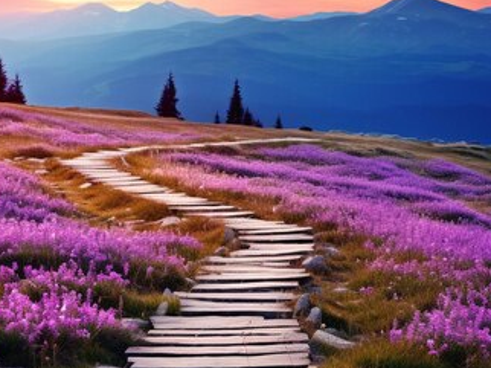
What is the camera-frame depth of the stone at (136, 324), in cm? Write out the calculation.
Edges: (120, 324), (150, 324)
Physical size across the line of sight ≈ 36.9 cm
Size in pixels = 150 − 120 = 30 px
Focal length ≈ 690 px
Distance from the camera = focal length × physical size / size in pixels = 690 × 36.9 / 30 = 848.7 cm
